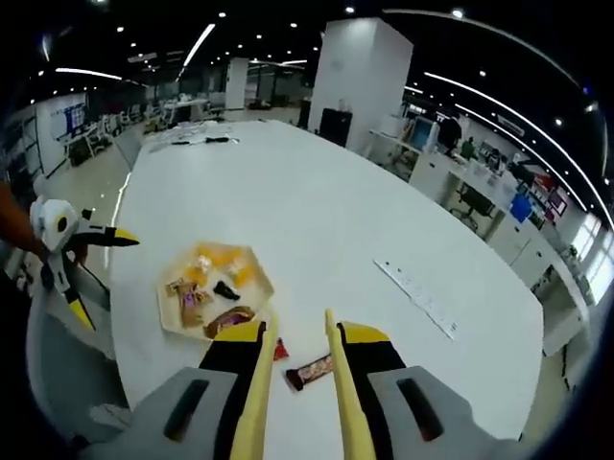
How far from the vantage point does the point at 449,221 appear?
68.7 centimetres

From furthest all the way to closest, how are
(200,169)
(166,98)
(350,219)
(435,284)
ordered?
(166,98) > (200,169) > (350,219) > (435,284)

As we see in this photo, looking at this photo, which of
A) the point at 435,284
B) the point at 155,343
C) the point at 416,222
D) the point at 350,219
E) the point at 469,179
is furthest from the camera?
the point at 469,179

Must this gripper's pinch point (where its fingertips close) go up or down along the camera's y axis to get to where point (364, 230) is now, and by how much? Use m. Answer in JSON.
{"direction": "up", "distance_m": 0.066}

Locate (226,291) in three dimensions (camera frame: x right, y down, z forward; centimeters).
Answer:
(-13.2, 9.9, 32.3)

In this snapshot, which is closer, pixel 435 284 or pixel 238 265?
pixel 238 265

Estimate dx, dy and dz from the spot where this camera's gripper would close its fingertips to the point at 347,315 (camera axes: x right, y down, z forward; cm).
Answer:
(6.9, 9.2, 21.3)

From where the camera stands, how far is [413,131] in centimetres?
190.8

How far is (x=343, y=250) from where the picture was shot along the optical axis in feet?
1.542

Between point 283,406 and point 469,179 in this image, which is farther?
point 469,179

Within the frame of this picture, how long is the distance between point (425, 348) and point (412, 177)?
221.8cm

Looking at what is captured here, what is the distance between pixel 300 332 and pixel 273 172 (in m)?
0.605

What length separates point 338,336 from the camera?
0.292 feet

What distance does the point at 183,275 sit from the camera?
0.332m

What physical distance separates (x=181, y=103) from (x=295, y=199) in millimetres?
5462

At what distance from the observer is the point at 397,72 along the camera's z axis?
206.3 centimetres

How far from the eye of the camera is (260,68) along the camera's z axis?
4.324 m

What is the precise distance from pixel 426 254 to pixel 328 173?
19.60 inches

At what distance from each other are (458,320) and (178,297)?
0.589 m

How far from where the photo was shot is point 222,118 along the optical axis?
4193 millimetres

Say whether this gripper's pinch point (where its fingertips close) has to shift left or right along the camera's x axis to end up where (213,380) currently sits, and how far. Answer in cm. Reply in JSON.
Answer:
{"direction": "left", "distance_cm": 4.1}

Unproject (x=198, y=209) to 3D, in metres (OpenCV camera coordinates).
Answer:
(-0.292, -0.070, 0.508)

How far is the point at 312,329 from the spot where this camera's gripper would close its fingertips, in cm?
21.2

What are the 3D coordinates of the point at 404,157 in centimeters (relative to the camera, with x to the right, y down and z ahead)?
(161.1, -122.6, 278.0)

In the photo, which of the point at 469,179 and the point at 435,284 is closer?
the point at 435,284

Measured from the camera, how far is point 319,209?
0.591m

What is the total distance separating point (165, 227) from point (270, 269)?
302 millimetres
